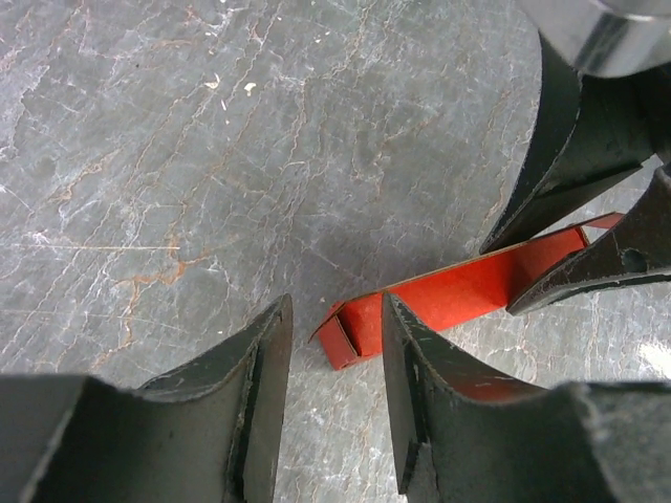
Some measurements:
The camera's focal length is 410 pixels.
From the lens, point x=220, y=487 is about 7 centimetres away.
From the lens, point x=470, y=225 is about 28 centimetres away.
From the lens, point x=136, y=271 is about 24 centimetres away.
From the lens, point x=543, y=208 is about 16 centimetres away.
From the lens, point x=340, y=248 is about 26 centimetres away.
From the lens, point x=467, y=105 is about 31 centimetres away.
